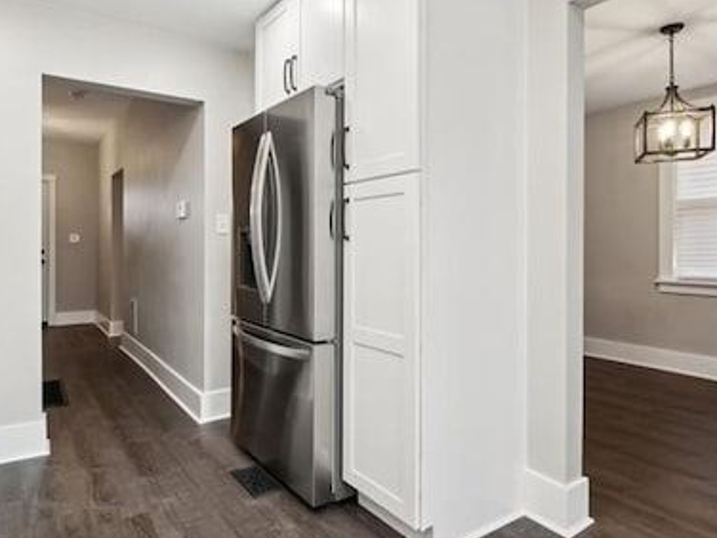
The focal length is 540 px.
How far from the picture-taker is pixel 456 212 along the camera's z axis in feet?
6.90

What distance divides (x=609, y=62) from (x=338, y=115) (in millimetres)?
2685

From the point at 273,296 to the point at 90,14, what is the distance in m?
2.06

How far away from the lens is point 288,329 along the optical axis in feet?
8.07

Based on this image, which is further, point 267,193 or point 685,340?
point 685,340

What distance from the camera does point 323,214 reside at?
2325mm

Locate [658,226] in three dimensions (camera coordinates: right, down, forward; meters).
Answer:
(2.76, -0.41, 5.01)

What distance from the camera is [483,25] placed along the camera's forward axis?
2157 mm

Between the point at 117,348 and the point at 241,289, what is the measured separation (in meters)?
3.57

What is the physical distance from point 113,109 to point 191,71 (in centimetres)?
235

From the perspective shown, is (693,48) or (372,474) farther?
(693,48)

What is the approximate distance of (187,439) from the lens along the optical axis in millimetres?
3175

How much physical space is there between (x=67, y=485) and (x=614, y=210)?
199 inches

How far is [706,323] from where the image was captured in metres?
4.75

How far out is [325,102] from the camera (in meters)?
2.28

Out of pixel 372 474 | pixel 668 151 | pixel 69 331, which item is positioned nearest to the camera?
pixel 372 474

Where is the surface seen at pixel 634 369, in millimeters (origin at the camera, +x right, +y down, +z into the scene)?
(2532, 903, 5096)

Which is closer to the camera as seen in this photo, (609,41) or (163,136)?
(609,41)

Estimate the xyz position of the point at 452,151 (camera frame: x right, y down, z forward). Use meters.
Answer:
(0.36, -0.46, 2.07)

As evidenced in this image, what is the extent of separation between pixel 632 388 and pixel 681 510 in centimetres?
215

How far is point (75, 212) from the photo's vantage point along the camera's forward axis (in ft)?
23.6

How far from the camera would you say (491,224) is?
7.36ft

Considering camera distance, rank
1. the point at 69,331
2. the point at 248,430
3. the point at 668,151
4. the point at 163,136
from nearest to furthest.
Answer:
the point at 248,430 < the point at 668,151 < the point at 163,136 < the point at 69,331
